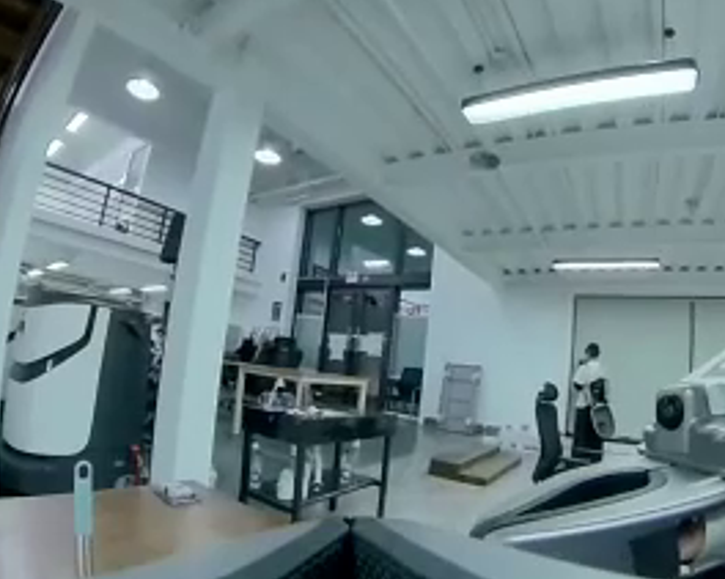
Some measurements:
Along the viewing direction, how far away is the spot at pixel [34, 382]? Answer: That's 1.629 metres.
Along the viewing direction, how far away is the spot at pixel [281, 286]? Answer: That's 5.749 metres.
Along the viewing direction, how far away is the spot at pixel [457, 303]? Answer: That's 5.437 metres.
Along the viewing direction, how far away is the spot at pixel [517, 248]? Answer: That's 4.565 metres.
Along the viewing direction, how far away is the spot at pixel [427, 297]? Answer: That's 5.295 metres.
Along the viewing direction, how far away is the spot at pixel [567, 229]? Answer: That's 4.309 metres.
